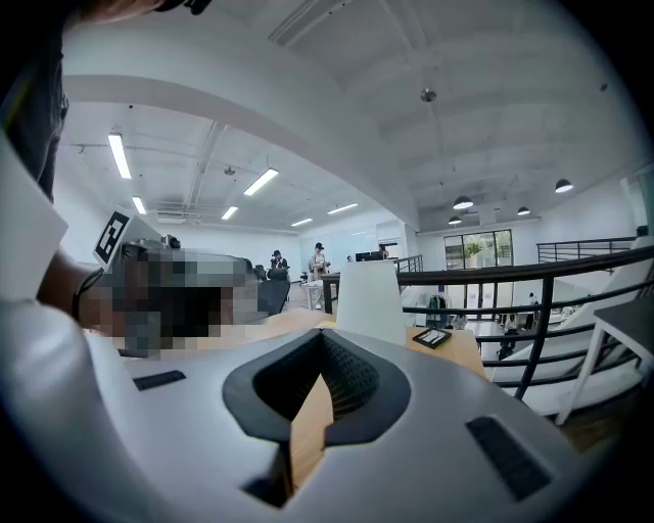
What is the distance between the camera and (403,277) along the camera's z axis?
92.3cm

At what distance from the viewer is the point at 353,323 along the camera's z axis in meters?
0.295

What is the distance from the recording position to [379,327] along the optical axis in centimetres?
27.6

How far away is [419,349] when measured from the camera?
0.533 m

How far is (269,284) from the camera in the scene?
1.752 m

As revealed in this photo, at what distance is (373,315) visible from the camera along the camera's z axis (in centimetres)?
28.3

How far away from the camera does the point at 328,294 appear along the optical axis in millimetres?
1395

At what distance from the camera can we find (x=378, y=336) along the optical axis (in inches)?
10.73
